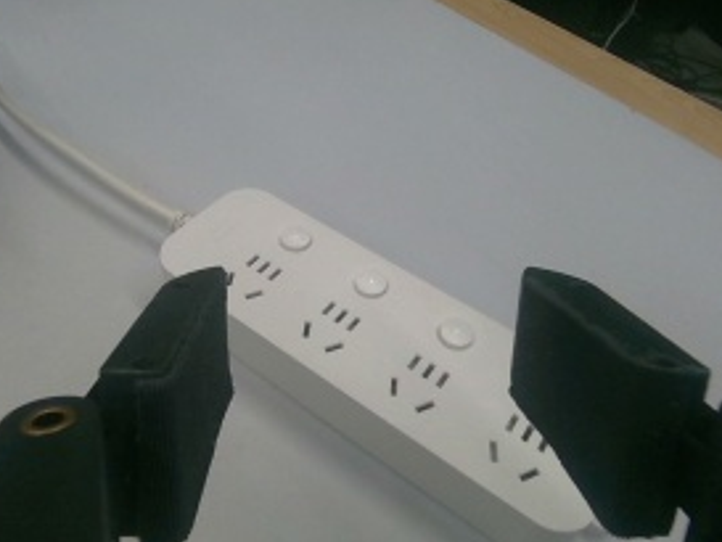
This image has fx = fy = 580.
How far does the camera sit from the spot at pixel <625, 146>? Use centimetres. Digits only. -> 39.6
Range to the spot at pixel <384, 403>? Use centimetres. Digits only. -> 21.5
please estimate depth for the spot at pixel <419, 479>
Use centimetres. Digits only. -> 22.0
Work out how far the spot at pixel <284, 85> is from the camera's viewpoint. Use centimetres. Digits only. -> 40.6
